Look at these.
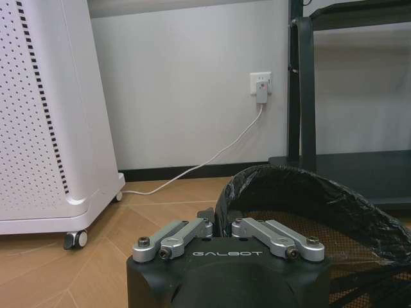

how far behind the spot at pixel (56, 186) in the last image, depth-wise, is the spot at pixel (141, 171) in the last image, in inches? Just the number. 19.6
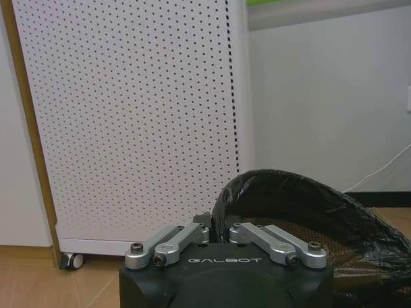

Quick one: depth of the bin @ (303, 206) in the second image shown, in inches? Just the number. 10.9
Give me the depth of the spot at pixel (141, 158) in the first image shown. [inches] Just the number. 43.9
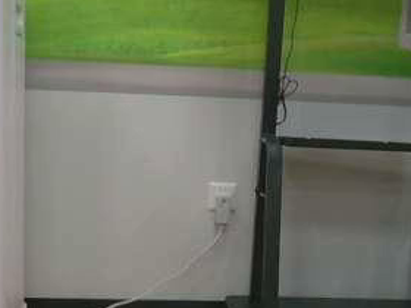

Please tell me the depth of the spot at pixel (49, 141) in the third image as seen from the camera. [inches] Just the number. 65.5
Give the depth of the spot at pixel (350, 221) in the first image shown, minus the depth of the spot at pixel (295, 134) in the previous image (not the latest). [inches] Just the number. -28.9
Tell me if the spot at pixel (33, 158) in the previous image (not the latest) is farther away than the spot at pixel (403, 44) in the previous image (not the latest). no
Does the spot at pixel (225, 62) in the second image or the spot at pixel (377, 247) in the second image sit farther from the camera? spot at pixel (225, 62) in the second image
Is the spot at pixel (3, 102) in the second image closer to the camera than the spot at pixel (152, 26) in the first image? yes
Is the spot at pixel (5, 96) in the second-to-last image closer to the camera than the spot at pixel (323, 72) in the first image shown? yes
